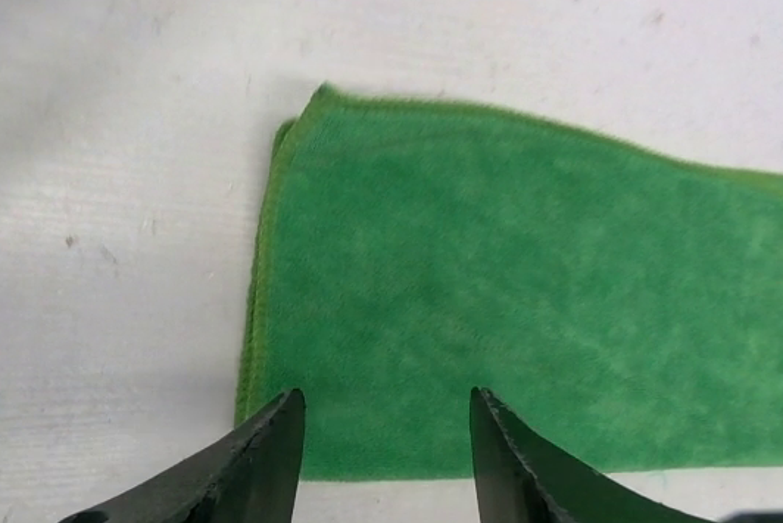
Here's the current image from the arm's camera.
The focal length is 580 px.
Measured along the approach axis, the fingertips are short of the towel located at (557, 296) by 8.5 cm.
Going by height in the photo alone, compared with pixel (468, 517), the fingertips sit higher.
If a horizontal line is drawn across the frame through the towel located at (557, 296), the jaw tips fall below it.
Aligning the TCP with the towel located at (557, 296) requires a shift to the right.
